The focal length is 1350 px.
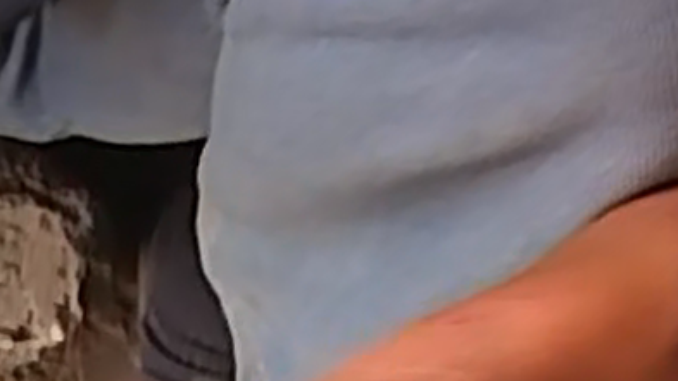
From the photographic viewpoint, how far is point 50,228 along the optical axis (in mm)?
576

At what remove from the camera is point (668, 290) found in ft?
0.823

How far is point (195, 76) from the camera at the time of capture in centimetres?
41.3

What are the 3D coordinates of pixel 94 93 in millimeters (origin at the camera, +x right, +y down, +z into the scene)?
(-87, -34, 478)

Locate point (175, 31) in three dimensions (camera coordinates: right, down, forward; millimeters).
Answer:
(-48, -46, 394)

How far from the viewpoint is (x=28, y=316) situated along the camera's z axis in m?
0.561

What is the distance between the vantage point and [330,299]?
402mm

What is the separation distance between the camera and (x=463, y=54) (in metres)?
0.264

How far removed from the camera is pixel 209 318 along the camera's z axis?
1.789ft

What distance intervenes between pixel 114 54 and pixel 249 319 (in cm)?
10.7

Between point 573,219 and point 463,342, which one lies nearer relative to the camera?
point 463,342

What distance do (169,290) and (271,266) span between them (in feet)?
0.417

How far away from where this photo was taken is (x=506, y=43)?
0.832 ft

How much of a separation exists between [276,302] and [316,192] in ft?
0.413

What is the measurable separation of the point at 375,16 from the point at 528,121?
0.123 ft

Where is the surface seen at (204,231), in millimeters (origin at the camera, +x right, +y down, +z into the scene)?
(-49, 15, 488)

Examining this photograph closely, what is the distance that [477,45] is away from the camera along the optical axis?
0.852 ft

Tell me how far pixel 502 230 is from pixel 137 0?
0.145m

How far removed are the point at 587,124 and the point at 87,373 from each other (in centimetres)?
42.9
